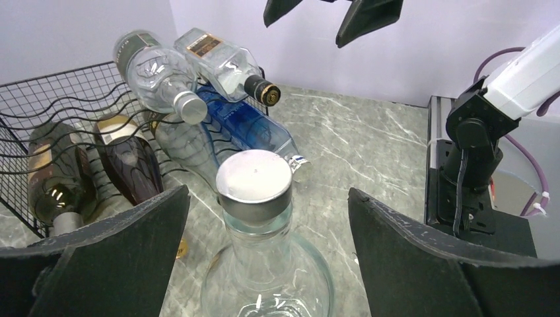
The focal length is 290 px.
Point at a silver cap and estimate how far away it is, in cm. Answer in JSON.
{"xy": [253, 177], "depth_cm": 12.1}
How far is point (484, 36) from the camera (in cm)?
55.5
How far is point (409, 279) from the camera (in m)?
0.08
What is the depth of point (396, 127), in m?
0.57
